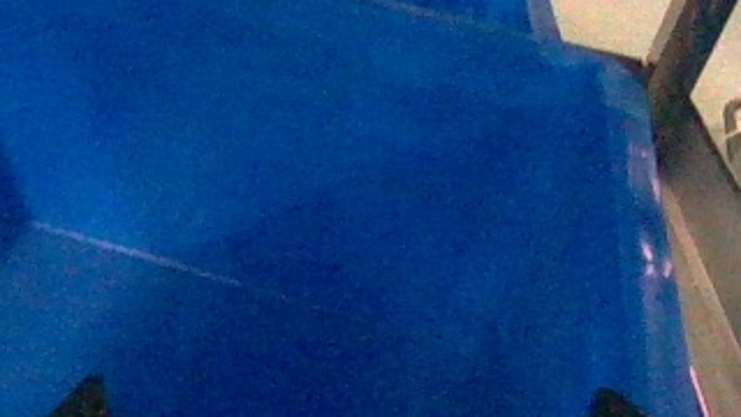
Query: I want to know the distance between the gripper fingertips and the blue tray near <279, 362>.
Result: 0.335 metres
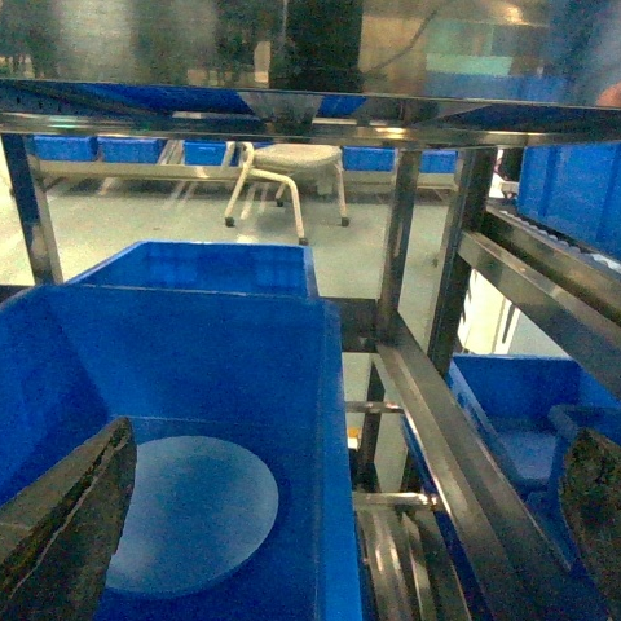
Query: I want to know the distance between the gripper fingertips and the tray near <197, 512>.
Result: 0.421 metres
